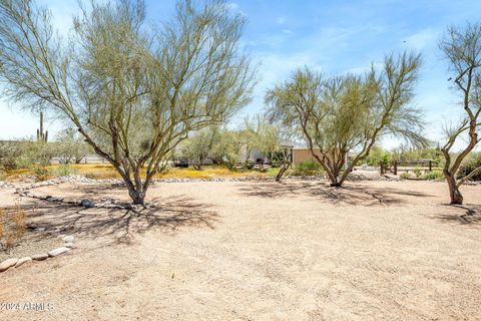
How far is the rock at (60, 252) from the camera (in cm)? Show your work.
Edges: (48, 255), (69, 247)
True size ≈ 35.0 cm
Apparent size = √((69 − 48)² + (255 − 247)²) = 22 px
Focal length ≈ 280 px
Depth = focal length × true size ÷ apparent size = 280 × 35.0 ÷ 22 = 445.5 cm
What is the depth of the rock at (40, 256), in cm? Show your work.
Edges: (31, 258), (48, 255)
True size ≈ 25.2 cm
Apparent size = √((48 − 31)² + (258 − 255)²) = 17 px
Depth = focal length × true size ÷ apparent size = 280 × 25.2 ÷ 17 = 415.1 cm
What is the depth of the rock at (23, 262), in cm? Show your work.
Edges: (14, 266), (32, 258)
True size ≈ 27.6 cm
Apparent size = √((32 − 14)² + (266 − 258)²) = 20 px
Depth = focal length × true size ÷ apparent size = 280 × 27.6 ÷ 20 = 386.4 cm
